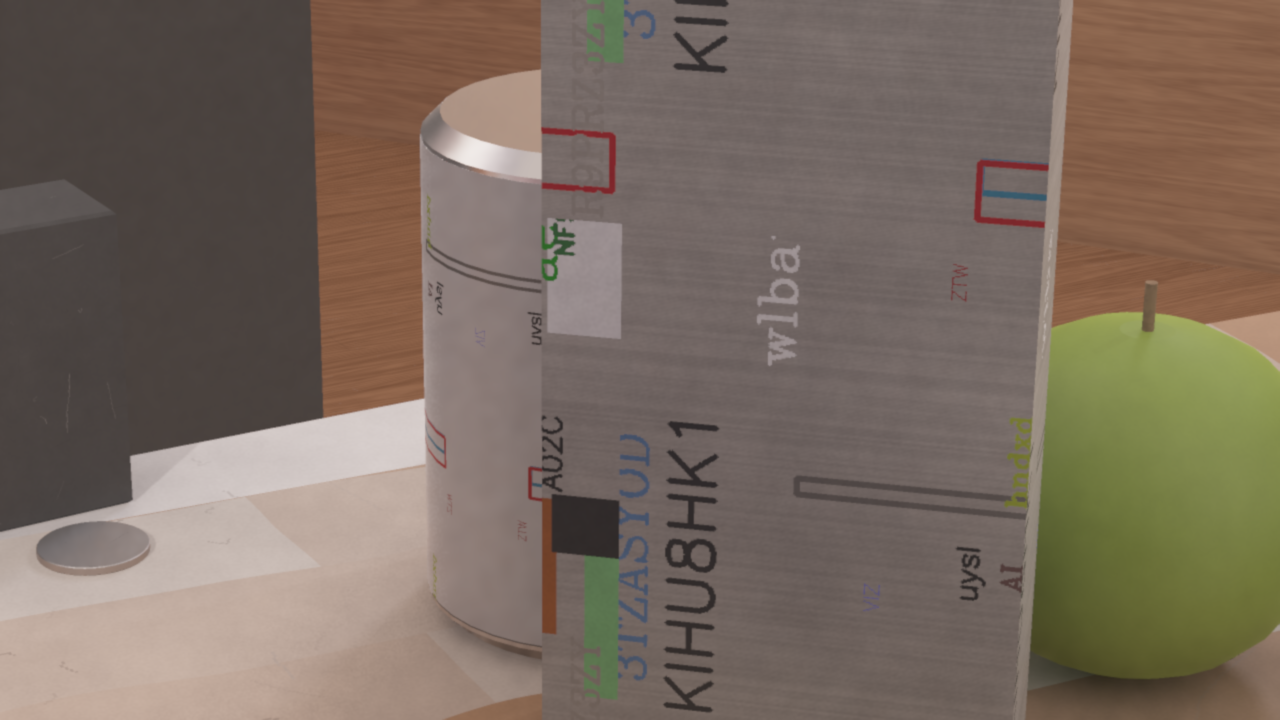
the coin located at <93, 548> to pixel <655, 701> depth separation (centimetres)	10
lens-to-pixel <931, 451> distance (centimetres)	51
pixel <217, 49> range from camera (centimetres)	103
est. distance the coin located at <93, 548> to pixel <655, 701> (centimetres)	16
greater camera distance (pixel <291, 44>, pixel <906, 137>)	pixel <291, 44>
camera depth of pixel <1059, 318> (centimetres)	308
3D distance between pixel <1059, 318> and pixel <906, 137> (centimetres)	262
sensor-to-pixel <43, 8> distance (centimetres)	99
